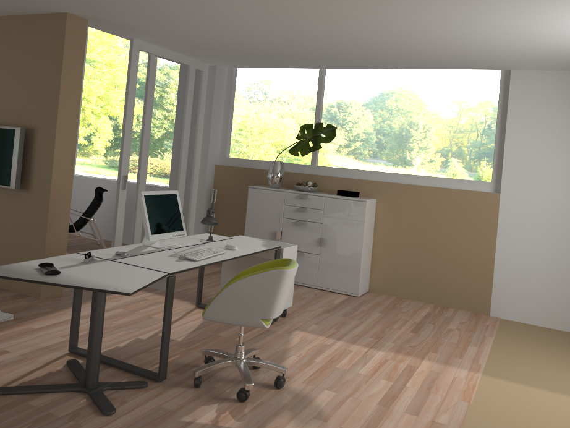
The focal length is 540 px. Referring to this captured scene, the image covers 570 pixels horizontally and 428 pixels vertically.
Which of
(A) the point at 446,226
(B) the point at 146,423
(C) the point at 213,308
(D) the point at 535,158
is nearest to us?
(B) the point at 146,423

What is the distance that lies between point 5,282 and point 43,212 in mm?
836

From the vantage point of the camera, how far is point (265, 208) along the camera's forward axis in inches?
262

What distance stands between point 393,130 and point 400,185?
2.22ft

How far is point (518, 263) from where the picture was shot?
5830 mm

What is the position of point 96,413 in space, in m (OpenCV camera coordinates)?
(-1.03, 1.08, 3.09)

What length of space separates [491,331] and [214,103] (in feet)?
14.0

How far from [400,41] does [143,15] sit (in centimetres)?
232

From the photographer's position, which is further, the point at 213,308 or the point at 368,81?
the point at 368,81

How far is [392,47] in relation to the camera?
5.12m

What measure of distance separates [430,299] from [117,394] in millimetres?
3913

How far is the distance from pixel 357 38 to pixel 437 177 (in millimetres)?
2096

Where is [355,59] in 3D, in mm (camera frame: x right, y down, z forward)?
(771, -1694, 5835)

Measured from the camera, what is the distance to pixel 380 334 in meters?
4.97

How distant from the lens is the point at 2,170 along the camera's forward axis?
16.5 ft

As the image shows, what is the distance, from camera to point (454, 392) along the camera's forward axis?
3869 mm

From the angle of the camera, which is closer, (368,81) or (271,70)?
(368,81)

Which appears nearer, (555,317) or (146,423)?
(146,423)

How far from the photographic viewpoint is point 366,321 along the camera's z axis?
5.32m

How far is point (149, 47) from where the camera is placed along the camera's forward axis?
5959 mm

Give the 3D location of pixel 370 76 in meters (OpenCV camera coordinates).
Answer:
(1.03, -1.67, 6.49)

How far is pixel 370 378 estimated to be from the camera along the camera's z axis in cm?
397

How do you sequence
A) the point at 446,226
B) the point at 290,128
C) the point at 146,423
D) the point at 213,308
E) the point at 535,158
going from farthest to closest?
1. the point at 290,128
2. the point at 446,226
3. the point at 535,158
4. the point at 213,308
5. the point at 146,423
